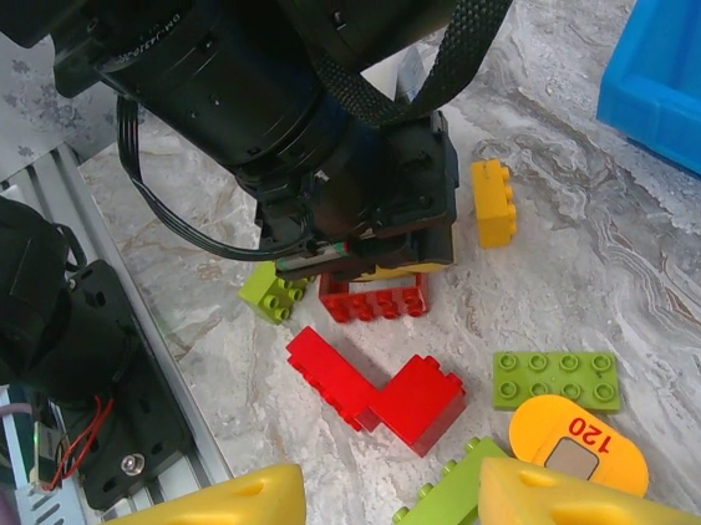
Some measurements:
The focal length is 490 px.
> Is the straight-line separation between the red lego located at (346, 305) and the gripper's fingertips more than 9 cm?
Yes
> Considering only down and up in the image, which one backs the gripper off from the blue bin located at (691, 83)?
Down
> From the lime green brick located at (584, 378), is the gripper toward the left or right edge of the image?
Left
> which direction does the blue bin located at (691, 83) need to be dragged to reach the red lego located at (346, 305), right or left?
Left
